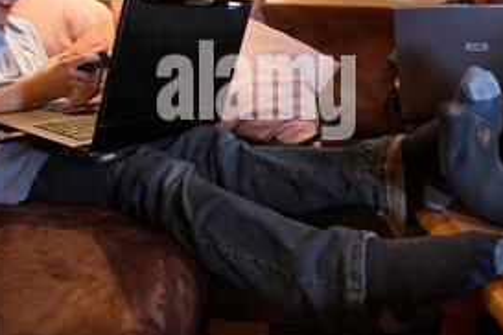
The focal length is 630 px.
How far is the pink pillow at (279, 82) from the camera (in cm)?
158.4
